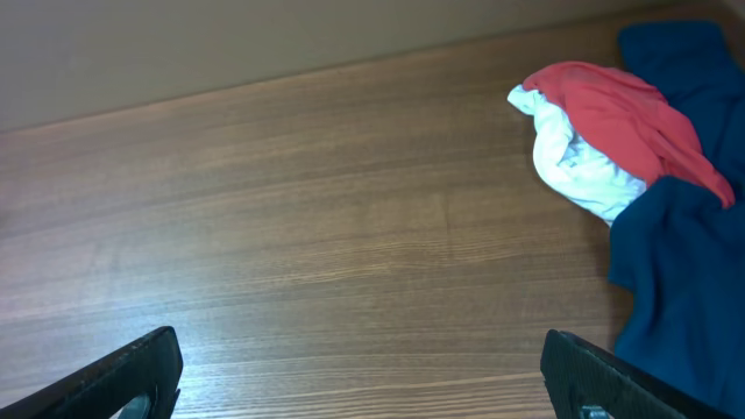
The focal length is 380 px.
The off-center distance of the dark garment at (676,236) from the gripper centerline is thirty-one centimetres right.
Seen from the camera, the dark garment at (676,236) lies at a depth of thirty-eight centimetres.
